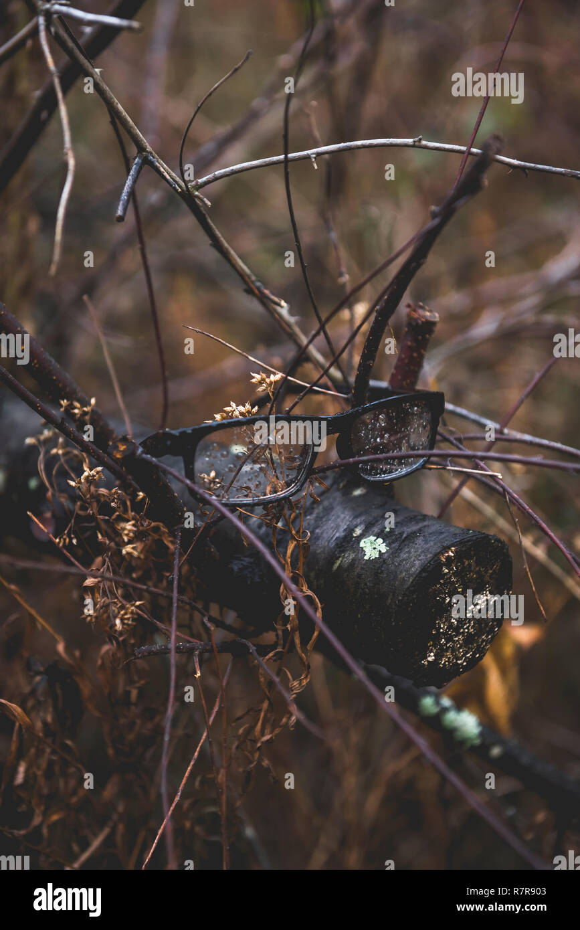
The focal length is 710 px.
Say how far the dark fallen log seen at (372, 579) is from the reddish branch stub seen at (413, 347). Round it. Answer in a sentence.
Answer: That's roughly 13 cm.
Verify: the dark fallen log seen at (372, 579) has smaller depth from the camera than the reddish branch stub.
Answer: Yes
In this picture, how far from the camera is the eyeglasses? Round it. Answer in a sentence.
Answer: The depth is 32 cm.
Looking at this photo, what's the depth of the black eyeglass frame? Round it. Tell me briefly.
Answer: About 32 cm from the camera.
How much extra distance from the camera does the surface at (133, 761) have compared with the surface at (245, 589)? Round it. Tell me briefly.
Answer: Looks like 7 cm.
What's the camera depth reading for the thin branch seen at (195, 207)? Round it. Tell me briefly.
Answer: 33 cm.
